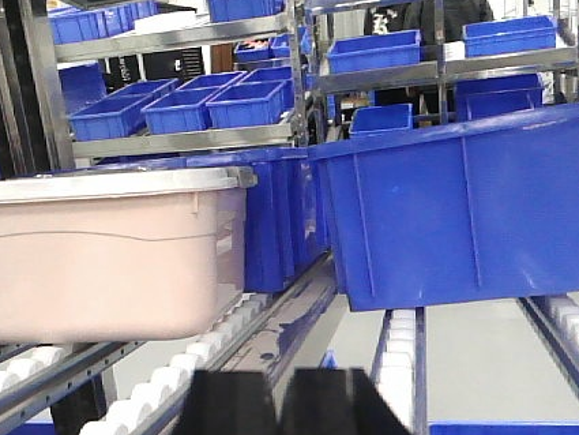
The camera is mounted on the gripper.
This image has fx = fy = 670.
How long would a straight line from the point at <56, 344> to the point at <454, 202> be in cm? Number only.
39.1

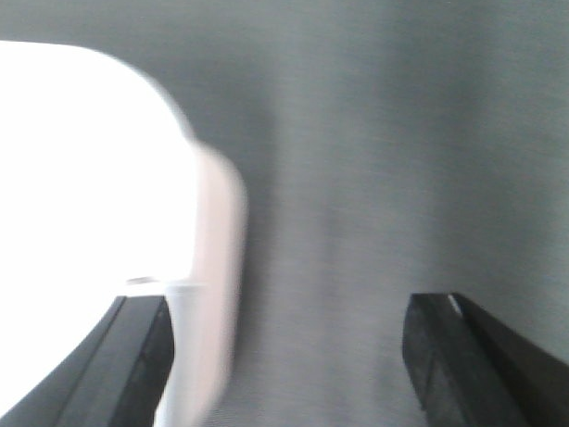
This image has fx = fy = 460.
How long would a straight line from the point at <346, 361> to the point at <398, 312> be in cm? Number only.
4.7

